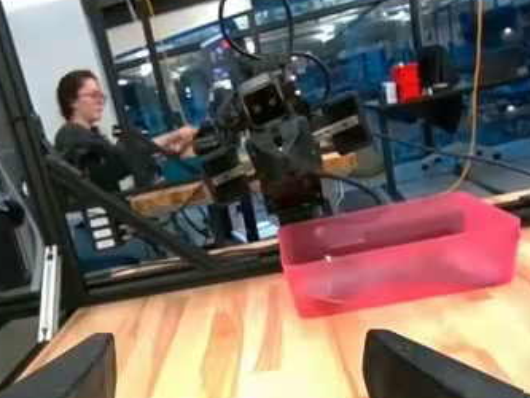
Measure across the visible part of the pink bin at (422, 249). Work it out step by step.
Real size ≈ 24.4 cm
Edge pixels: (286, 274), (518, 230)
Apparent size = √((518 - 286)² + (274 - 230)²) = 236 px
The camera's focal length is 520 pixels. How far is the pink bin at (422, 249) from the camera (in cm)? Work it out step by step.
Depth = focal length × real size / apparent size = 520 × 24.4 / 236 = 53.8 cm
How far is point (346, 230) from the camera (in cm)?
73.0
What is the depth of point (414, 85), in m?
3.755
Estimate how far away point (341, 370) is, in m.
0.474
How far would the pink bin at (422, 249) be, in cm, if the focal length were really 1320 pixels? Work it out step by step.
Depth = focal length × real size / apparent size = 1320 × 24.4 / 236 = 136.5 cm
